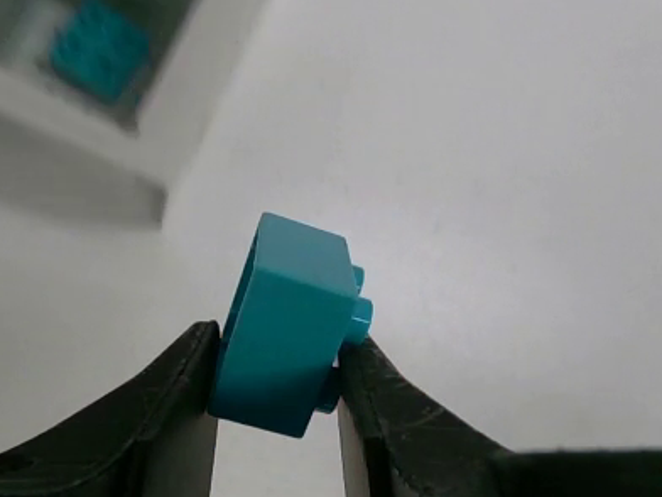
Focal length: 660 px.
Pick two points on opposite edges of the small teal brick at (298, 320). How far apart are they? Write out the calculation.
True size ≈ 4.3 cm
Edges: (262, 428), (329, 231)
Size in the image = √((329 − 262)² + (428 − 231)²) = 208 px
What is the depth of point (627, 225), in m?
0.391
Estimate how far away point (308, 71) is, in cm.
35.3
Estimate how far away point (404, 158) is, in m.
0.362
